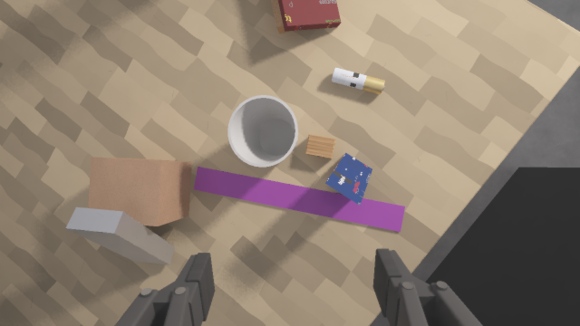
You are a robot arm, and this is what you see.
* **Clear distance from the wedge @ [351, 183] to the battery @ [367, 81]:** 0.083 metres
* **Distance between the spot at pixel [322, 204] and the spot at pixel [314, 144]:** 0.080 metres
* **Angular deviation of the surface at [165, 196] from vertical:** 0°
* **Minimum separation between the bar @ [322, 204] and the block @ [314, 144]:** 0.043 metres
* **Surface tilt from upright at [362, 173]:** 21°
